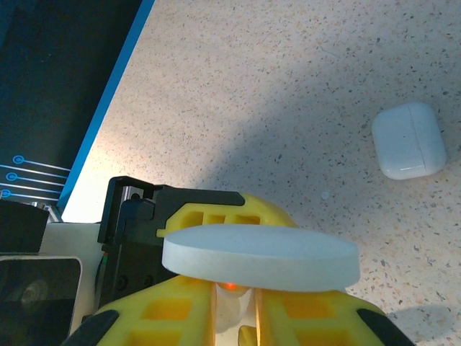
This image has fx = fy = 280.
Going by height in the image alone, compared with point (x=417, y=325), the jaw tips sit higher.
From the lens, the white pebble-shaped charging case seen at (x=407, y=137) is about 8.4in away.
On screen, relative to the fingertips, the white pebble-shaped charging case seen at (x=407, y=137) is higher.
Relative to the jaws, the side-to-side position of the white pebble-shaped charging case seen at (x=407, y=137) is 5.2in right.
